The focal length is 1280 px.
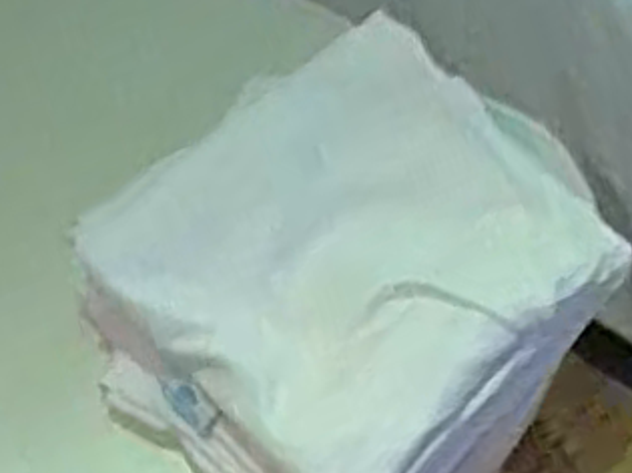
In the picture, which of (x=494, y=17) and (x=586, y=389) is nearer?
(x=494, y=17)

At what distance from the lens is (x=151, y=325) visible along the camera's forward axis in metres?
0.701

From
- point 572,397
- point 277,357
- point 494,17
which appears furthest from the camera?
point 572,397

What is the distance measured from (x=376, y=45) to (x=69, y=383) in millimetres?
427

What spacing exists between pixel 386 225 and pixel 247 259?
0.261 ft

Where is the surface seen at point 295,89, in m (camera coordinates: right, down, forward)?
(-0.012, -0.085, 0.745)

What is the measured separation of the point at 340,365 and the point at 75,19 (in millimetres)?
375

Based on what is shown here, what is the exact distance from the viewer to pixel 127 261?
711 millimetres

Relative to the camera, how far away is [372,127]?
0.735 m

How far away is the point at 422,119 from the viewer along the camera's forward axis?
73.2 cm

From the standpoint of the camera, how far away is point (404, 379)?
0.689 metres

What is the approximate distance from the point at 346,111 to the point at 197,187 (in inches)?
3.75

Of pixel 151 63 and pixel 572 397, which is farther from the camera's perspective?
pixel 572 397

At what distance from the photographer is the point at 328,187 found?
0.730 metres

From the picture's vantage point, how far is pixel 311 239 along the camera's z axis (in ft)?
2.361

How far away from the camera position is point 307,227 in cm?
72.3

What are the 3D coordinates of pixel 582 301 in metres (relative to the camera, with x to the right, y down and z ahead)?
(0.151, 0.037, 0.733)

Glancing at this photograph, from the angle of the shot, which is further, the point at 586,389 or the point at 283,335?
the point at 586,389

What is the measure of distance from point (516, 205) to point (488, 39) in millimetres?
444

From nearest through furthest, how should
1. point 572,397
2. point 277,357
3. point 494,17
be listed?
1. point 277,357
2. point 494,17
3. point 572,397

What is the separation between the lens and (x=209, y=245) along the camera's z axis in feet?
2.363

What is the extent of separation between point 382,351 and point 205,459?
0.396 feet

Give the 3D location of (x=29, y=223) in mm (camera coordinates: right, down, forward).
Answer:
(-218, -10, 968)
